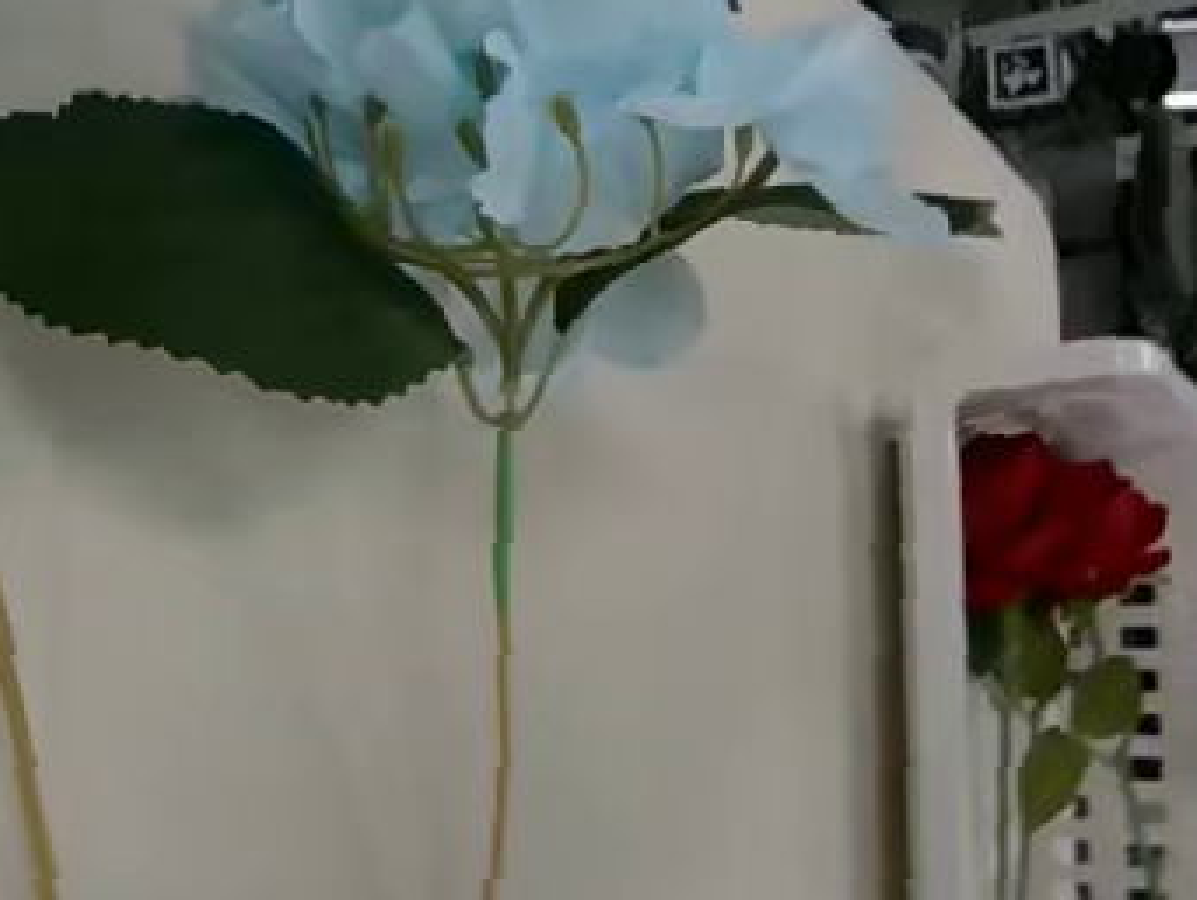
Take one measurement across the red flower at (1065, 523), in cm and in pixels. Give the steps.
Actual size ≈ 7.2 cm
Endpoints: (1062, 456), (1069, 600)
Apparent size = √((1069 - 1062)² + (600 - 456)²) = 144 px
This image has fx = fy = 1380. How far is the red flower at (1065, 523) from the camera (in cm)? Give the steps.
Depth = focal length × actual size / apparent size = 1380 × 7.2 / 144 = 69.0 cm
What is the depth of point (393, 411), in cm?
35.3
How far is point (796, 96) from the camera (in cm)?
25.2
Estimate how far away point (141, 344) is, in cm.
25.8
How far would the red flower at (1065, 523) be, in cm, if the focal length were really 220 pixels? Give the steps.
Depth = focal length × actual size / apparent size = 220 × 7.2 / 144 = 11.0 cm
